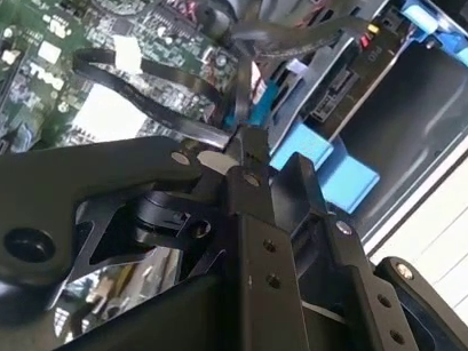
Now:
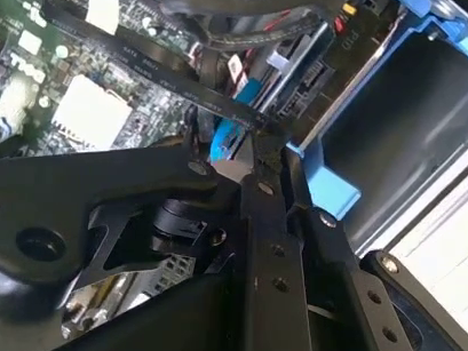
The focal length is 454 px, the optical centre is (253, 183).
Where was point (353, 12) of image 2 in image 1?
[376, 31]
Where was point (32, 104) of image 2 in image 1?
[51, 110]
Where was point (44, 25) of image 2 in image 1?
[63, 36]
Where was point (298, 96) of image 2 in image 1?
[328, 98]
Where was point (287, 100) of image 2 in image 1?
[319, 102]
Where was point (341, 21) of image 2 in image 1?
[367, 38]
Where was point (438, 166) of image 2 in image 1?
[441, 151]
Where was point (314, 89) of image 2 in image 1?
[341, 92]
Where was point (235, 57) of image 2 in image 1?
[251, 63]
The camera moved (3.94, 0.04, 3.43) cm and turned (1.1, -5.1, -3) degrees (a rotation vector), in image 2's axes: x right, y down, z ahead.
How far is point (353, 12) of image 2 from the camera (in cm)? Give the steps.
Same point in image 1: (376, 31)
Lens distortion: small
With the camera's turn undone = (376, 31) rotated by (-1.1, 5.1, 3) degrees = (427, 44)
Disparity in x = 427 - 353 = 74 px
Pixels from centre = 427 - 253 = 174 px
Depth = (focal length × move right - pixels from centre × move ahead) / disparity = (454 × 3.94 - 174 × 3.43) / 74 = (1788.76 - 596.82) / 74 = 1191.94 / 74 = 16.1 cm
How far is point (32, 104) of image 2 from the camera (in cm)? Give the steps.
Same point in image 1: (51, 110)
Lens distortion: small
With the camera's turn undone = (51, 110) rotated by (-1.1, 5.1, 3) degrees = (102, 112)
Disparity in x = 102 - 32 = 70 px
Pixels from centre = 102 - 253 = -151 px
Depth = (focal length × move right - pixels from centre × move ahead) / disparity = (454 × 3.94 - (-151) × 3.43) / 70 = (1788.76 - (-517.93)) / 70 = 2306.69 / 70 = 33.0 cm
